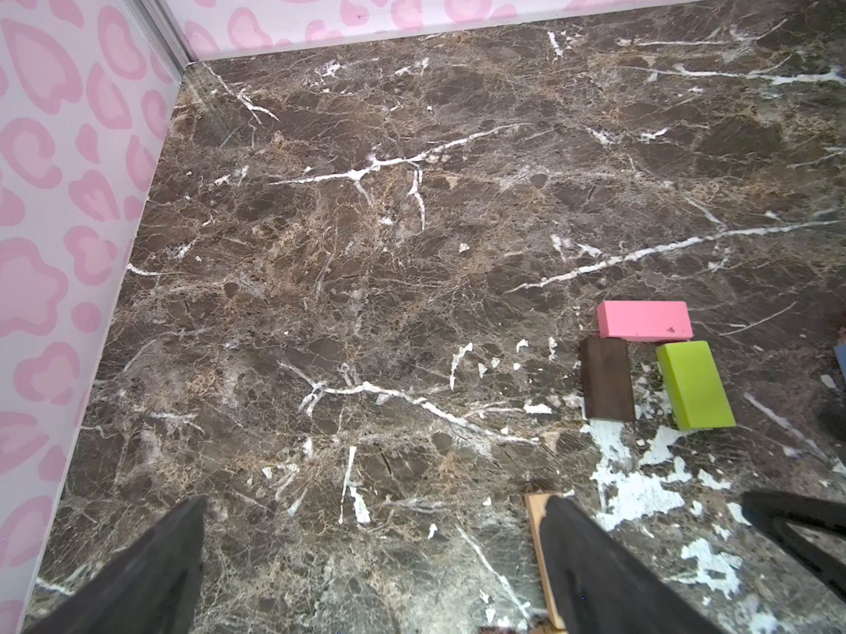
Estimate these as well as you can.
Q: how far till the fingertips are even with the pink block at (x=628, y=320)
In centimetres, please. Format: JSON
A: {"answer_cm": 19}
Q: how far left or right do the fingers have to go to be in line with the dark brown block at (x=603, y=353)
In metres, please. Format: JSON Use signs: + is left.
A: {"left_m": -0.18}
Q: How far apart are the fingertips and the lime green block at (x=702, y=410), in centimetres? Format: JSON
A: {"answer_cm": 29}
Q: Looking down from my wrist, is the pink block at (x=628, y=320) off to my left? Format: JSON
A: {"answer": false}
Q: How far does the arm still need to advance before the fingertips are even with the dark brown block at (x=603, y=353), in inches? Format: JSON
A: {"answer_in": 7}
